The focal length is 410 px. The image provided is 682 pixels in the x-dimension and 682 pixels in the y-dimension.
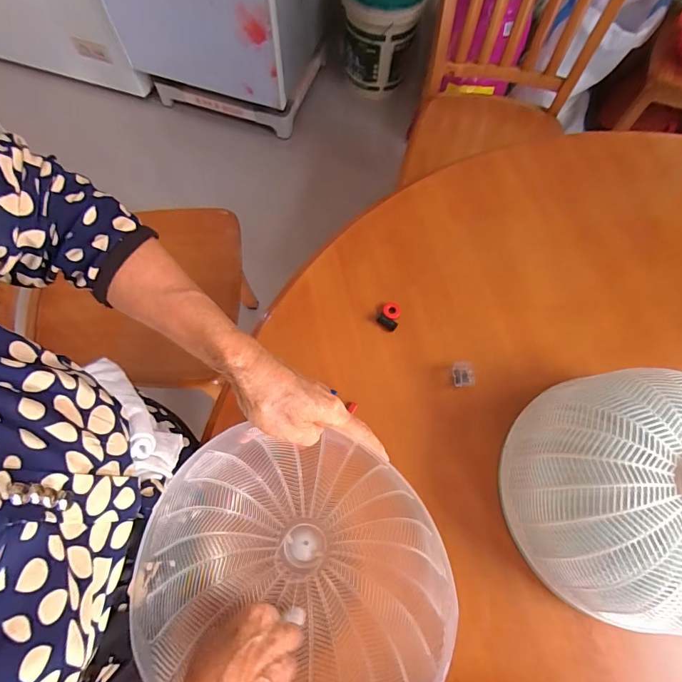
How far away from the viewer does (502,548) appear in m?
0.425

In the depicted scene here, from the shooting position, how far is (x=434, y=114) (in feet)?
3.815

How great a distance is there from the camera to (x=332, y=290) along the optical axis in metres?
0.532

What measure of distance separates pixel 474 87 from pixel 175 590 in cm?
156.4

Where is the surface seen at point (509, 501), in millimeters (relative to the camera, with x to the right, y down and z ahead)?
(172, 166, 413)

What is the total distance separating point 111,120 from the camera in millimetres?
1781

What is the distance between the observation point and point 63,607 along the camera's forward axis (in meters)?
0.207

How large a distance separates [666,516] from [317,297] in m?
0.404

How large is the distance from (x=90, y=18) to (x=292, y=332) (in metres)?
1.532

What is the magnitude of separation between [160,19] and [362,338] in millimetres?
1443

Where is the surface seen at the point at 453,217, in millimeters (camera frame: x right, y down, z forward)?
(156, -169, 583)

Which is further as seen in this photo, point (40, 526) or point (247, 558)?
point (247, 558)

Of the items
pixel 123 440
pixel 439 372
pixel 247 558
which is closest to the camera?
pixel 123 440

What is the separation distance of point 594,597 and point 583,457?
12.6 cm

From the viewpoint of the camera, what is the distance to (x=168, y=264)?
29.5 centimetres

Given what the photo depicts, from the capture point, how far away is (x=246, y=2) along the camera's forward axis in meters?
1.179

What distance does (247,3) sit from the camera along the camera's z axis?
1182mm

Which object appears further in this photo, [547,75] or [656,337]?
[547,75]

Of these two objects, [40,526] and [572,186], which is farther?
[572,186]

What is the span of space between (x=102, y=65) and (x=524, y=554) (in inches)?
78.03

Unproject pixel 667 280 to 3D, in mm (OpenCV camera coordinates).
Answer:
(437, -79, 561)

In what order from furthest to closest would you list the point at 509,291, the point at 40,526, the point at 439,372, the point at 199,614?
the point at 509,291
the point at 439,372
the point at 199,614
the point at 40,526

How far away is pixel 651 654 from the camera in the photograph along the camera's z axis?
0.391 metres
